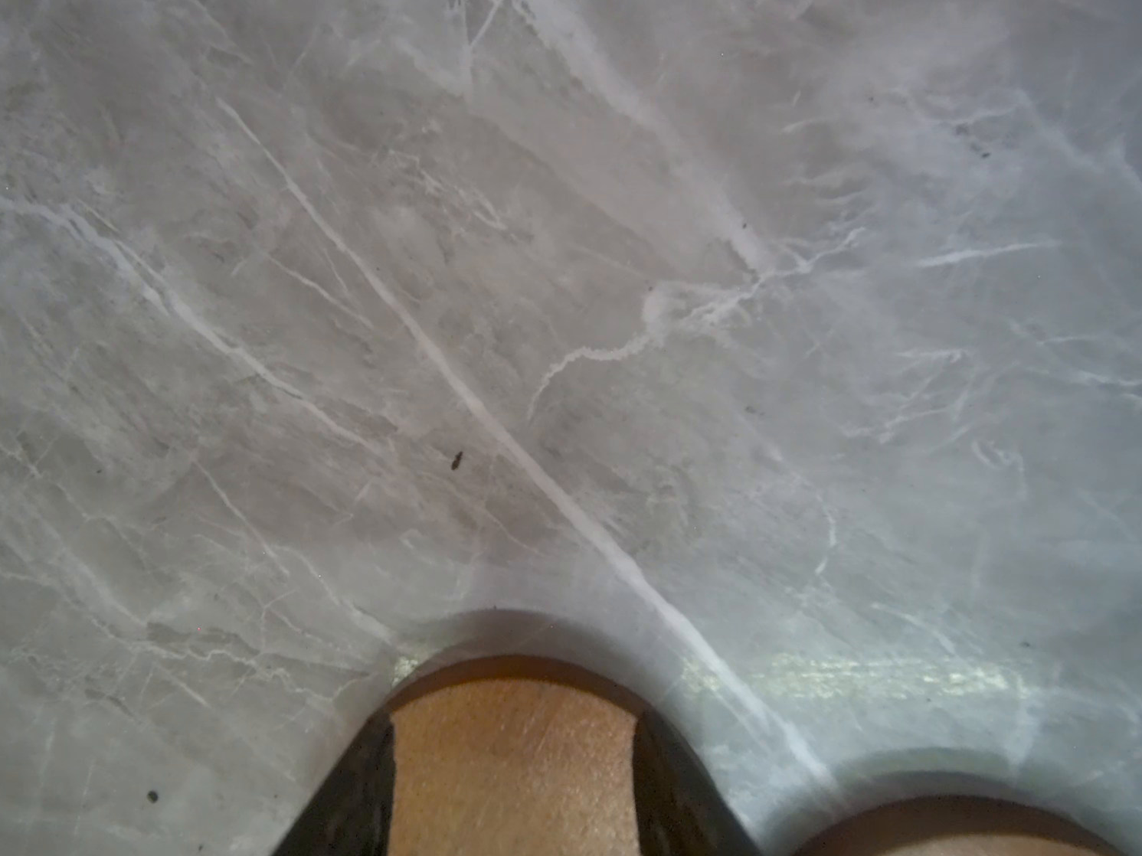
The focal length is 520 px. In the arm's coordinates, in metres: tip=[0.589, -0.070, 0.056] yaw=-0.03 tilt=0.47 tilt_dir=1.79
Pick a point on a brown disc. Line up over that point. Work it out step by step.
Brown disc: at (515, 792)
Spot straight below the gripper: (524, 679)
Offset right in the image ≈ -0.002 m
Offset up in the image ≈ -0.026 m
Image right, in the arm's axes = (cos(yaw), sin(yaw)) = (cos(-0.03), sin(-0.03)) = (1.000, -0.030)
Image up, in the arm's axes = (-sin(yaw), cos(yaw)) = (0.030, 1.000)
Move = offset right × image right + offset up × image up = -0.002 × (1.000, -0.030) + (-0.026) × (0.030, 1.000) = (-0.003, -0.026) m
Goal = tip + move = (0.589, -0.070) + (-0.003, -0.026) = (0.586, -0.096) m
Length of the move = √((-0.003)² + (-0.026)²) = 0.026 m
Lined up to begin with (within 0.02 m)? 0.026 ≥ 0.02, so no
